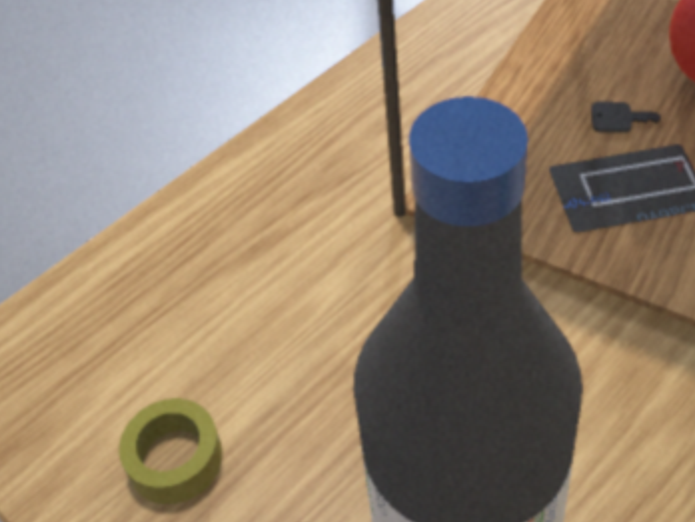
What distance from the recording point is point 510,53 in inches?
28.29

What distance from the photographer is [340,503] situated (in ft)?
1.761

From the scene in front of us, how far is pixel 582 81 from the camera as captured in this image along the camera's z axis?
2.284 ft

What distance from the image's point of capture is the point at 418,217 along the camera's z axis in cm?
28.3

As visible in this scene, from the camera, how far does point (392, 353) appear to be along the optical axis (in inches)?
12.99

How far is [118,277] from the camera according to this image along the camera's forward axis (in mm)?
635

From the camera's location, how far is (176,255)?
642 millimetres
